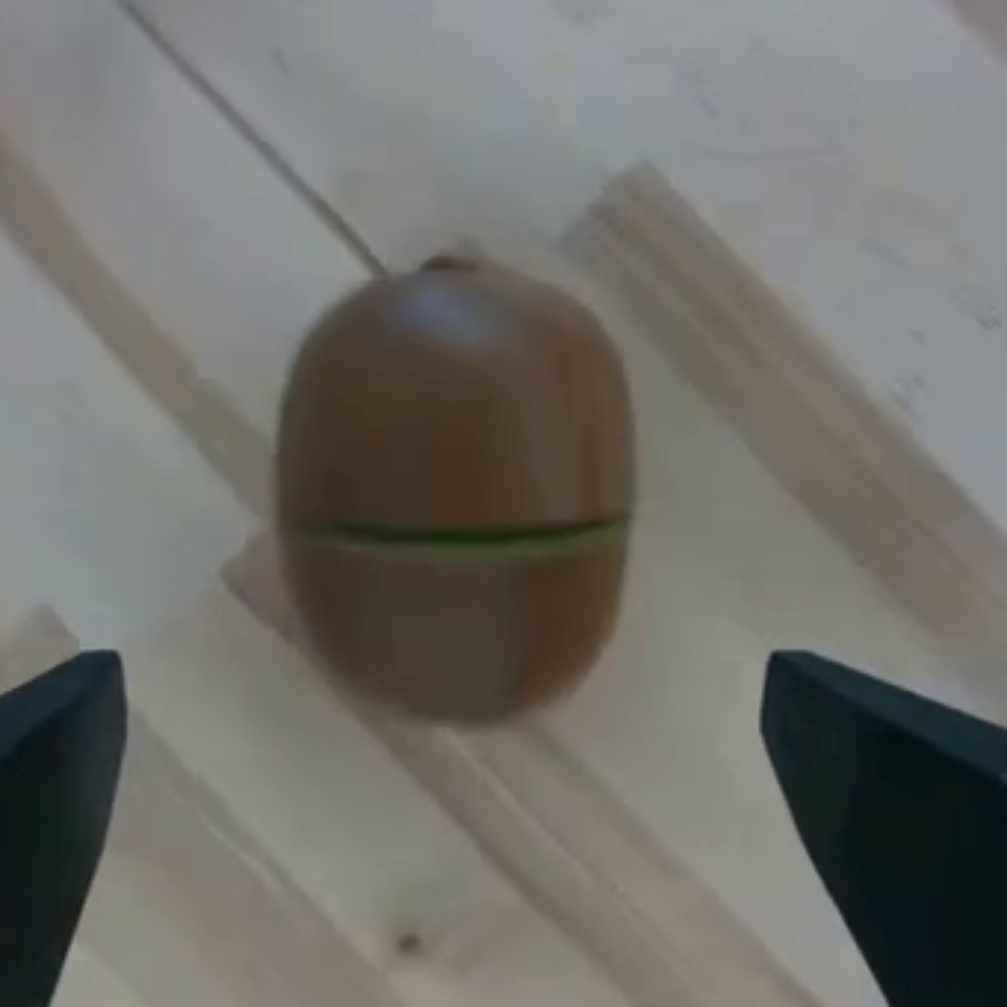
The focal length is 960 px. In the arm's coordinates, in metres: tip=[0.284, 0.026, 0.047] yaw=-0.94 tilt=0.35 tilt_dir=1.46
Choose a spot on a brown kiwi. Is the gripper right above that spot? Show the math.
Brown kiwi: at (450, 485)
Where the gripper would land: (497, 651)
Offset right in the picture ≈ -0.005 m
Offset up in the picture ≈ 0.021 m
Picture right, in the arm's axes = (cos(yaw), sin(yaw)) = (cos(-0.94), sin(-0.94)) = (0.590, -0.808)
Picture up, in the arm's axes = (-sin(yaw), cos(yaw)) = (0.808, 0.590)
Move = offset right · picture right + offset up · picture up = -0.005 · (0.590, -0.808) + 0.021 · (0.808, 0.590) = (0.014, 0.016) m
Target = tip + move = (0.284, 0.026) + (0.014, 0.016) = (0.298, 0.042) m
Distance to move = √(0.014² + 0.016²) = 0.021 m
Lined up (within 0.02 m)? 0.021 ≥ 0.02, so no
